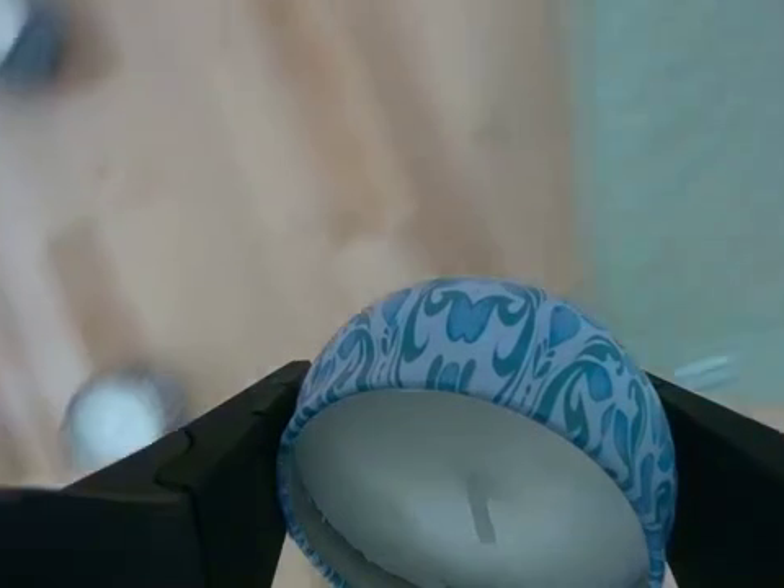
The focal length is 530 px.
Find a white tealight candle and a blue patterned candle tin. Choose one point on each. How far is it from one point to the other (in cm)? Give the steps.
White tealight candle: at (469, 503), depth ≈ 9.2 cm
Blue patterned candle tin: at (476, 427), depth ≈ 8.2 cm
Gap across the image ≈ 1.6 cm
Depth gap = 9.2 - 8.2 = 1.0 cm
Distance = sqrt(gap across the image^2 + depth gap^2) = sqrt(1.6^2 + 1.0^2) = 1.9 cm
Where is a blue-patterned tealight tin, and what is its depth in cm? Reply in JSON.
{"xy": [481, 340], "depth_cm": 7.2}
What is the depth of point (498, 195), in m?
0.301
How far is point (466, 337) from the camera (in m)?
0.073
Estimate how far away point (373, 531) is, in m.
0.098
